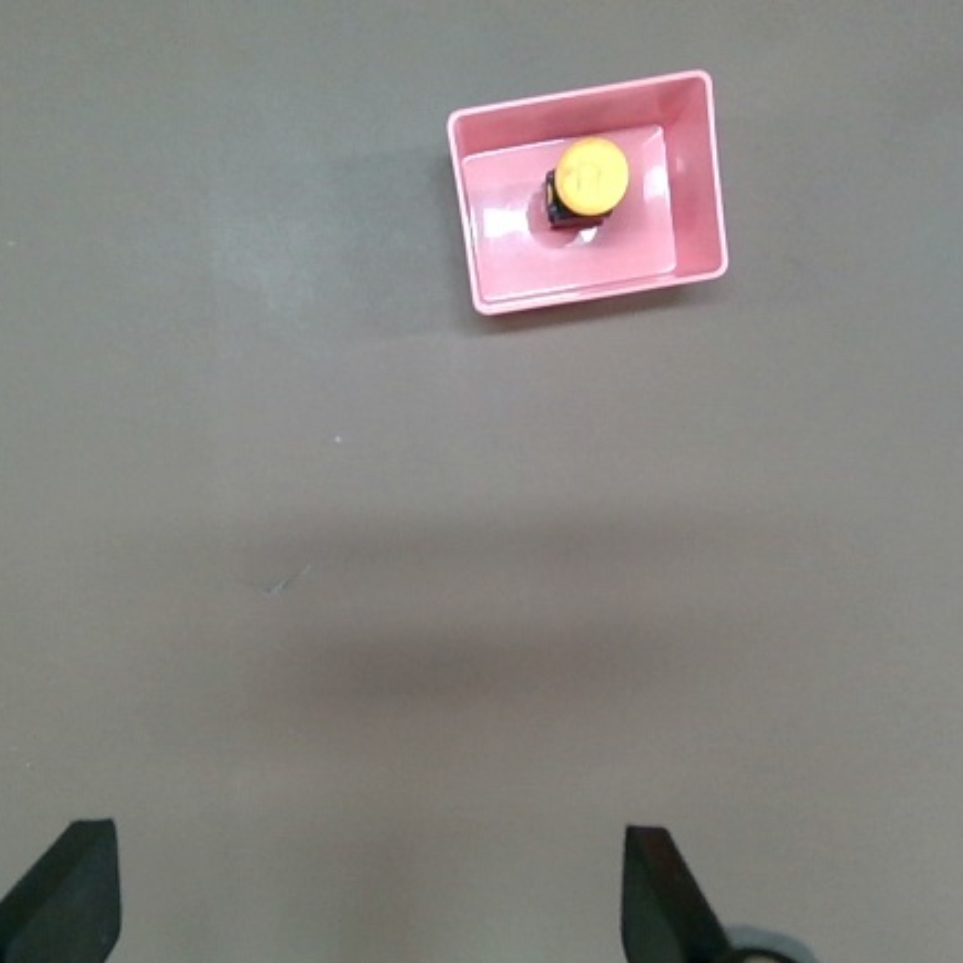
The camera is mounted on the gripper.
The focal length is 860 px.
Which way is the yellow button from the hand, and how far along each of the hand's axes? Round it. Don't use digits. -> nine centimetres right, then twenty-two centimetres up, then thirty-two centimetres forward
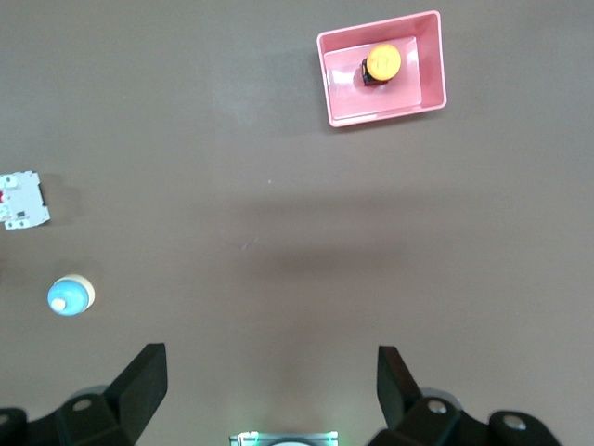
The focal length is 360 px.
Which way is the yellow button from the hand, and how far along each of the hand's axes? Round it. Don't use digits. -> eleven centimetres right, then twenty-two centimetres up, then twenty-eight centimetres forward
